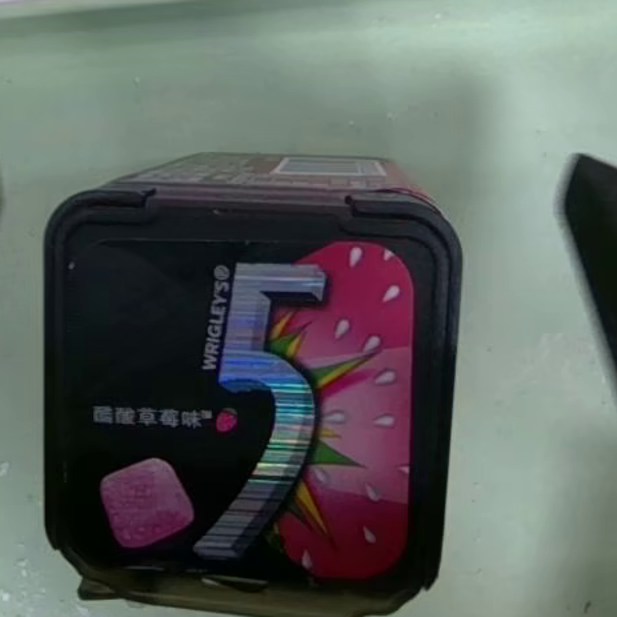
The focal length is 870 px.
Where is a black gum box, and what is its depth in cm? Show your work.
Position in the image: (256, 271)
Edges: (46, 381), (451, 394)
Apparent span = sqrt((451 - 46)**2 + (394 - 381)**2) = 405 px
Real span ~ 4.0 cm
Depth = focal length * real span / apparent span = 870 * 4.0 / 405 = 8.6 cm
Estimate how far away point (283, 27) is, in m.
0.160
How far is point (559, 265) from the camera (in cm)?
15.7
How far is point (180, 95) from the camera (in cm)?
16.5
